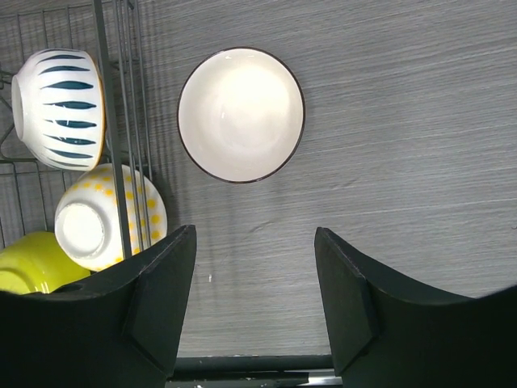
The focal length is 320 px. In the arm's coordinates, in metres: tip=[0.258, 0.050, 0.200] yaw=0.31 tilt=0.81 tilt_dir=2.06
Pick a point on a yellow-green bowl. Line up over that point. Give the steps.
Yellow-green bowl: pixel (35, 266)
Spot straight below the gripper: (290, 196)
Offset right in the picture ≈ -0.249 m
Offset up in the picture ≈ -0.070 m
Picture right, in the arm's axes = (cos(yaw), sin(yaw)) = (cos(0.31), sin(0.31)) = (0.952, 0.305)
Picture up, in the arm's axes = (-sin(yaw), cos(yaw)) = (-0.305, 0.952)
Move = offset right × picture right + offset up × picture up = -0.249 × (0.952, 0.305) + (-0.070) × (-0.305, 0.952) = (-0.216, -0.143) m
Goal = tip + move = (0.258, 0.050) + (-0.216, -0.143) = (0.042, -0.093) m
Length of the move = √((-0.216)² + (-0.143)²) = 0.259 m
Lined up already (within 0.02 m)? 0.259 ≥ 0.02, so no
